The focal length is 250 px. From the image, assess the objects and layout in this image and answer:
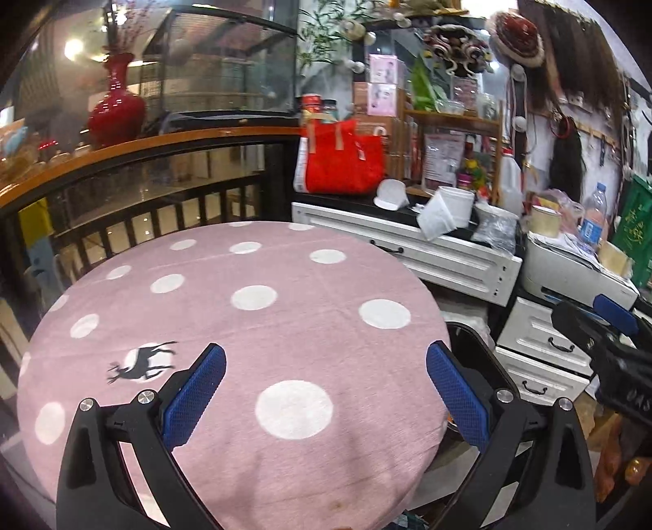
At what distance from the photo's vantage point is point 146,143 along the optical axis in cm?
41.8

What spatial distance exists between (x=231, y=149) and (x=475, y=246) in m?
1.299

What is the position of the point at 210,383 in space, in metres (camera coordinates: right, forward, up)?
(-0.050, 0.093, -0.047)

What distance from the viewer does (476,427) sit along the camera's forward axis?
61 mm

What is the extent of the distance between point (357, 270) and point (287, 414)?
290 mm

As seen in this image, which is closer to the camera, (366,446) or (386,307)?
(366,446)

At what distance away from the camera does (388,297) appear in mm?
368

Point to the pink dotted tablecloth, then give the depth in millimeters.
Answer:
(245,310), 332 millimeters

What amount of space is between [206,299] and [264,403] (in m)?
0.210

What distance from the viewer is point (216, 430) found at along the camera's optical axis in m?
0.173

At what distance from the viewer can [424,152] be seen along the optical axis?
771 mm

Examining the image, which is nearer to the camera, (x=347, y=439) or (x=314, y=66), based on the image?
(x=347, y=439)

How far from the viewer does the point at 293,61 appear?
0.792 meters

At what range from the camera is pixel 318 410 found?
20.2 centimetres

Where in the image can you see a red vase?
(116, 106)

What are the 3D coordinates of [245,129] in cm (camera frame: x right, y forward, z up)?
(-24.6, 63.4, 43.1)

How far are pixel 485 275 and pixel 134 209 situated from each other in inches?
54.01

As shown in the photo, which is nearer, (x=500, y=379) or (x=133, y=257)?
(x=500, y=379)

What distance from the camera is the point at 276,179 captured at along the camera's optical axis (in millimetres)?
1347

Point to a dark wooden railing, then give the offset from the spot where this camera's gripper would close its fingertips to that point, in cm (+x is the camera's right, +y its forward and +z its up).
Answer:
[135, 212], offset (-88.4, 74.9, 31.6)
